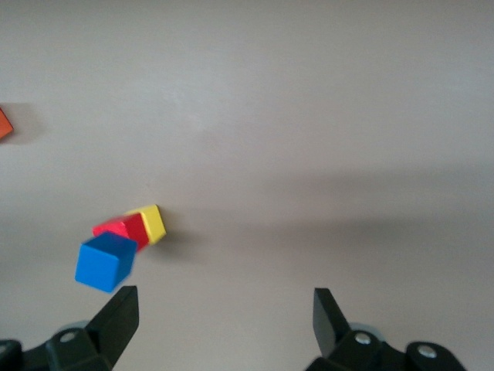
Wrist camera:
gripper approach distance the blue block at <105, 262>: 18 centimeters
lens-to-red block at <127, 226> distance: 39 centimeters
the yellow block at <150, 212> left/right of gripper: left
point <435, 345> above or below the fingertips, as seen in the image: below
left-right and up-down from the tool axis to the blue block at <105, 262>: left by 15 centimeters / down by 5 centimeters
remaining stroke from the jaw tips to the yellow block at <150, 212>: 29 centimeters
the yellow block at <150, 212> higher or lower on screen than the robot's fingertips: higher
